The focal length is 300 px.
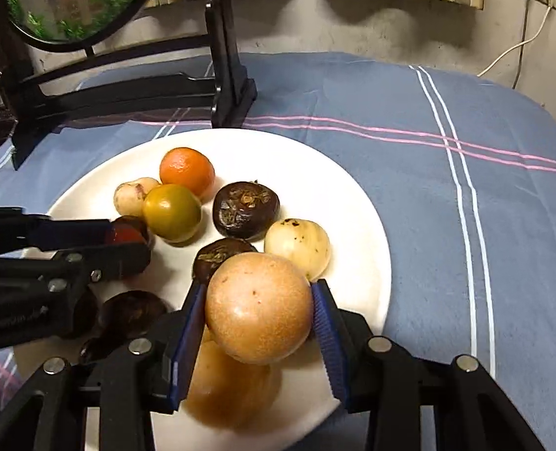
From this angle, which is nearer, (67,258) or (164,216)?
(67,258)

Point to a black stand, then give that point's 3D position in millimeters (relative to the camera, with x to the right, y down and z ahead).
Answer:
[226,77], at (-49, -142, 263)

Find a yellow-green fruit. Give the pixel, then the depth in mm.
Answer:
(171, 213), 185 mm

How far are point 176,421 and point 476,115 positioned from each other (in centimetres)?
37.9

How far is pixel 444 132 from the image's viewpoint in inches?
9.88

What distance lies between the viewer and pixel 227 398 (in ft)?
0.365

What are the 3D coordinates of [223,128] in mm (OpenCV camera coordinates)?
(-50, -91, 271)

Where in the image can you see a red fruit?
(123,234)

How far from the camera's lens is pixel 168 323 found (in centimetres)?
9.0

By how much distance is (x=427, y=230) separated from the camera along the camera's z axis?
0.190 m

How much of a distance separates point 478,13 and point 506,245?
828mm

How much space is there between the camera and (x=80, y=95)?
312mm

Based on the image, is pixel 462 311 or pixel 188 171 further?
pixel 188 171

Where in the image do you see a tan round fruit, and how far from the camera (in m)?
(258, 308), 0.104 m

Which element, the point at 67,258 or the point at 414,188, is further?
the point at 414,188

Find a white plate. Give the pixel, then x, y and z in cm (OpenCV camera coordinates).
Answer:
(343, 205), at (4.2, -1.3, 19.0)

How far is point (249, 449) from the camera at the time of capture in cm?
10.0

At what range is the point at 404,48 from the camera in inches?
28.73

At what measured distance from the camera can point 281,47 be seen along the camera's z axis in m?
0.826

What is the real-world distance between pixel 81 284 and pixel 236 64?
0.869 ft

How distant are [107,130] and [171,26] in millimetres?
749

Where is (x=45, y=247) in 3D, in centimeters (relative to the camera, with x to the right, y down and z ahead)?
(-13.3, 1.5, 13.6)
